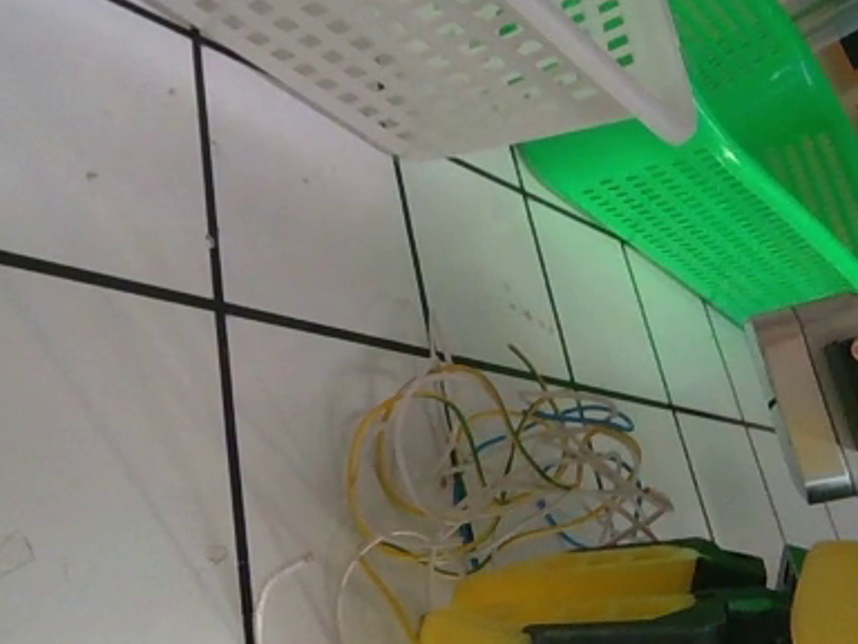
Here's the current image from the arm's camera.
Operator: Assuming x increases rightward, does the green basket near (767, 213) have a larger x-coordinate than the image's centre pixel?
Options: no | yes
Robot: yes
Operator: Would the green basket near (767, 213) be cut away before the middle if you cropped the photo bit by bit from its right side?
Options: no | yes
Robot: yes
